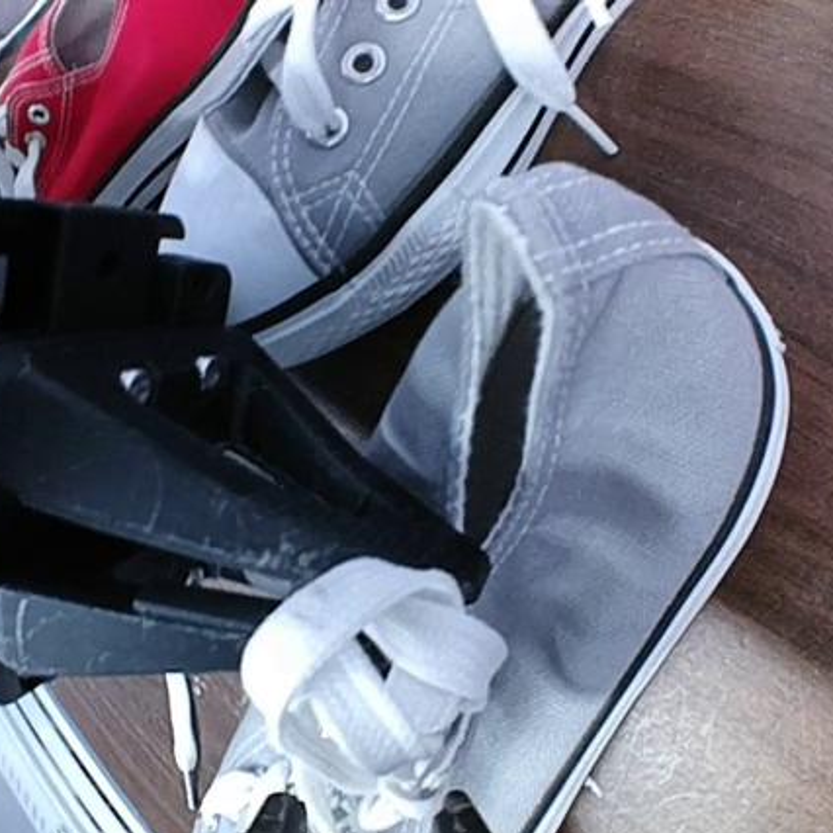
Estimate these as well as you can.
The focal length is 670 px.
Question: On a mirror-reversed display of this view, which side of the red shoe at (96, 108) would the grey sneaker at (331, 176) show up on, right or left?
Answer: left

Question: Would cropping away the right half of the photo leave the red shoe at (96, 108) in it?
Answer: yes

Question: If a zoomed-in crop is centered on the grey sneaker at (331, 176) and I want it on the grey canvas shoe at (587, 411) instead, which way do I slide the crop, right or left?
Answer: right

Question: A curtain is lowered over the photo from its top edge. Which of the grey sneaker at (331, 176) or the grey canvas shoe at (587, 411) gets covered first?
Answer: the grey sneaker

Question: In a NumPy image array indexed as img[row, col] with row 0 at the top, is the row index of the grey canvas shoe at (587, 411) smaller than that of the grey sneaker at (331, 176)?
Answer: no

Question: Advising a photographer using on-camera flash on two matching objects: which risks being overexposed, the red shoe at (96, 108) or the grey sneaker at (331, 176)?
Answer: the grey sneaker

